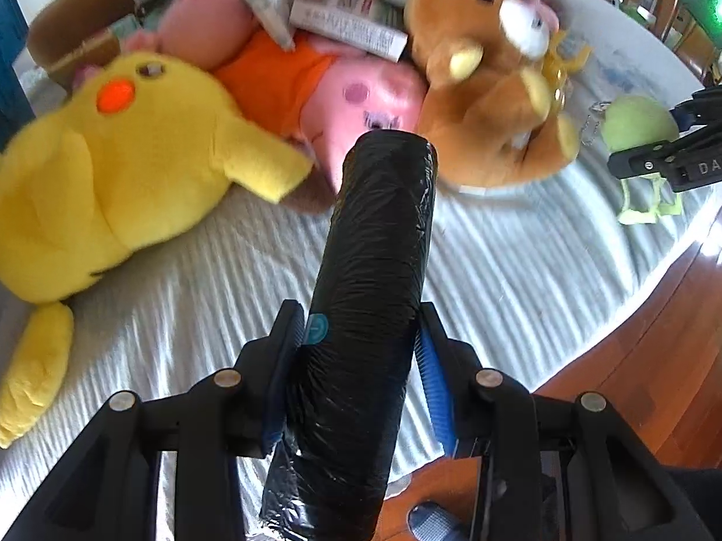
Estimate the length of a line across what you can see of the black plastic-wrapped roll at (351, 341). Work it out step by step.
Physical span ~ 3.5 cm
Endpoints: (304, 331), (414, 355)
Apparent span = sqrt((414 - 304)**2 + (355 - 331)**2) = 113 px
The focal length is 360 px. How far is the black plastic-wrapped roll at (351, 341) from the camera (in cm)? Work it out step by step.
Distance = focal length * physical span / apparent span = 360 * 3.5 / 113 = 11.2 cm
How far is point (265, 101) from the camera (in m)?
0.25
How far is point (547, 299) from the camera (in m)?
0.21
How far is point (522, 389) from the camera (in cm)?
7.3
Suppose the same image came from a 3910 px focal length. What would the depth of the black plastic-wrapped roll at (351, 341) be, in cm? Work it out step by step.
Distance = focal length * physical span / apparent span = 3910 * 3.5 / 113 = 121.1 cm
